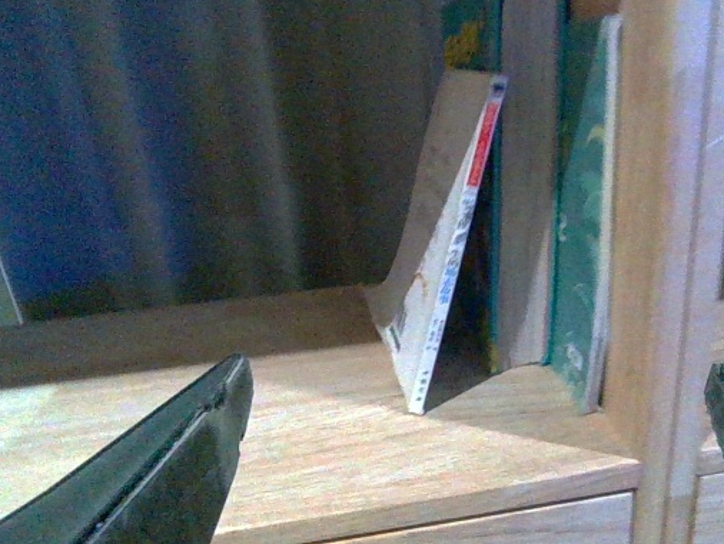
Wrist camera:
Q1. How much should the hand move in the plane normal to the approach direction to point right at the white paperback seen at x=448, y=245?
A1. right 6mm, then down 105mm

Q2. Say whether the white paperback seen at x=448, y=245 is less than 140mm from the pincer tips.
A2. no

